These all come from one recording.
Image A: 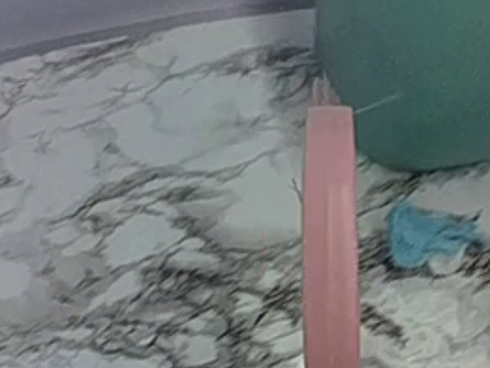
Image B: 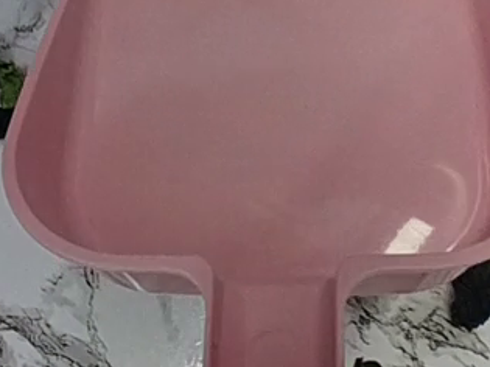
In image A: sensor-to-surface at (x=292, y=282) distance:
16.4 inches
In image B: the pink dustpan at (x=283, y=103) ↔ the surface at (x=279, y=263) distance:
1.8 inches
